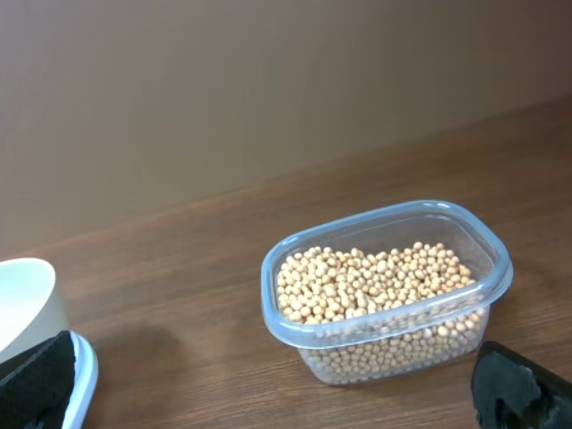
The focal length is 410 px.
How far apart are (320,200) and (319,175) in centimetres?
7.6

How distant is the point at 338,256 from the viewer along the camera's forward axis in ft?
1.070

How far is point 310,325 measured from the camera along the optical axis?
0.248 metres

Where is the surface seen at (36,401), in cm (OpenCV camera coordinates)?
(-4.9, 3.7, 7.9)

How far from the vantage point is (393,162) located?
0.574 meters

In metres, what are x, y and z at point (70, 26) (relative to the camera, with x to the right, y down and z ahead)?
(-0.267, -0.234, 0.498)

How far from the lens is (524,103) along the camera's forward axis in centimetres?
60.9

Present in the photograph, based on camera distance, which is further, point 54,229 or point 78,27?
point 54,229

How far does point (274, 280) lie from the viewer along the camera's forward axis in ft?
0.995

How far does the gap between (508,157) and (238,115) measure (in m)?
0.350

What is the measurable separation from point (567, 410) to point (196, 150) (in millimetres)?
570

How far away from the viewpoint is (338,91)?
57.2 centimetres

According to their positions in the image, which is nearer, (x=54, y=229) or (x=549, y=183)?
(x=549, y=183)

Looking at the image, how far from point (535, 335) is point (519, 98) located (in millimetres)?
440

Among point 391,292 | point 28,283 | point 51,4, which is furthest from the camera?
point 51,4

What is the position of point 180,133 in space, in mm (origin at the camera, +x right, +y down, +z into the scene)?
(-150, -116, 579)

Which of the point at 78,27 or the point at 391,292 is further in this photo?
the point at 78,27

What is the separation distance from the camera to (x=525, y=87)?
597 mm

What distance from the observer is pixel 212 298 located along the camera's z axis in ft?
1.360

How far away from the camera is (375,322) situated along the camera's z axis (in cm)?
23.9

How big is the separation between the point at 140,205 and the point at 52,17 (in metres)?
0.274

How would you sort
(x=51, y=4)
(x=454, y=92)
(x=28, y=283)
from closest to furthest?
(x=28, y=283) < (x=51, y=4) < (x=454, y=92)

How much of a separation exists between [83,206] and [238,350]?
1.330 ft
